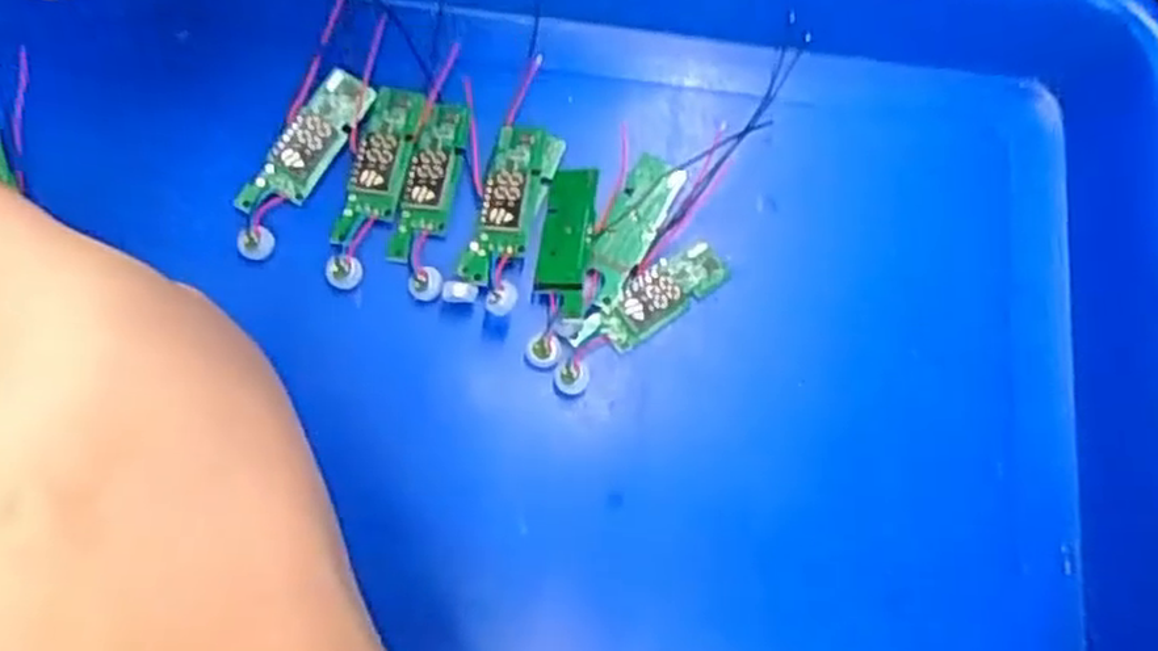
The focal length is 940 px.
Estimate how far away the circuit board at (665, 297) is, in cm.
22.3
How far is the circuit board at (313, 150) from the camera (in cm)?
22.9
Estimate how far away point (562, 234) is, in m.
0.222
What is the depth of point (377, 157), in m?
0.227
